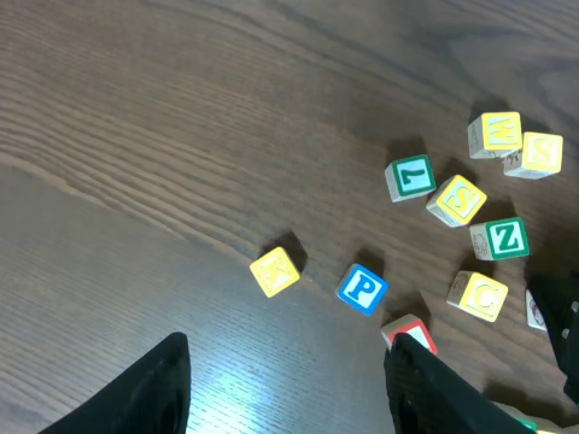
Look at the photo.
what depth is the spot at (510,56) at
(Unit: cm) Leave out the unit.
35.0

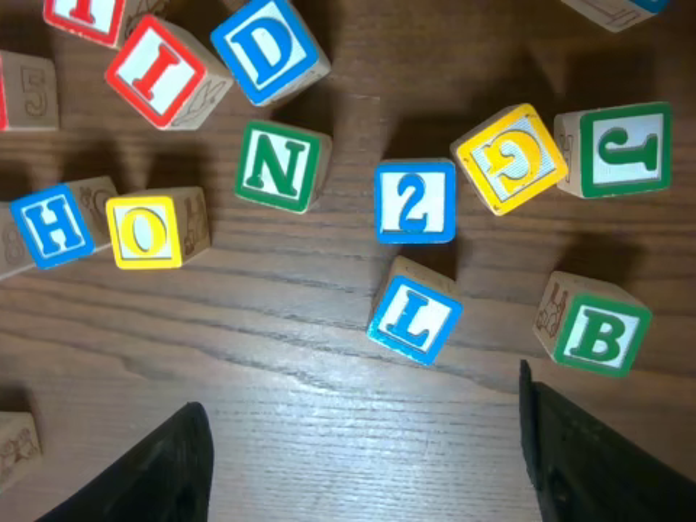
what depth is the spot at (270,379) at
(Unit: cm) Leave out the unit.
23.8

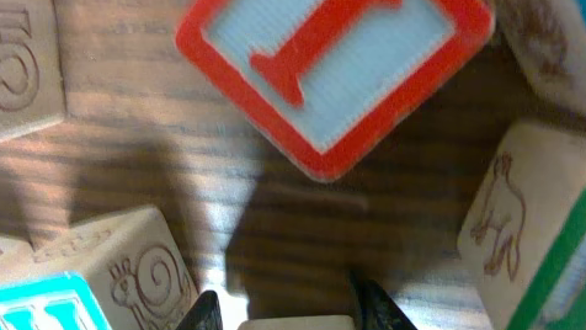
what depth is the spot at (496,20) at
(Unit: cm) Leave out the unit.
7.2

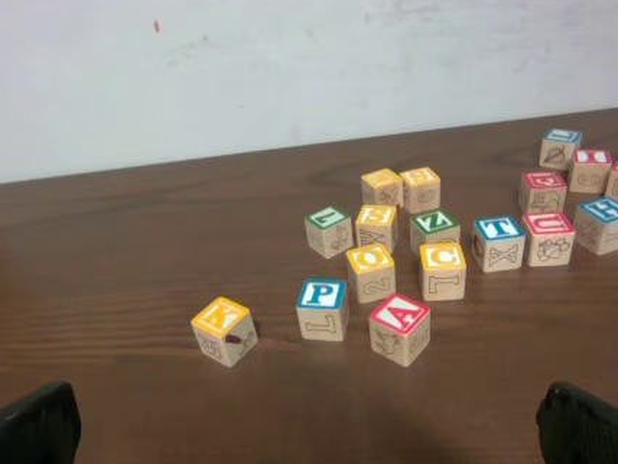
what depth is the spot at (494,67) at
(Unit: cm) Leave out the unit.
56.1

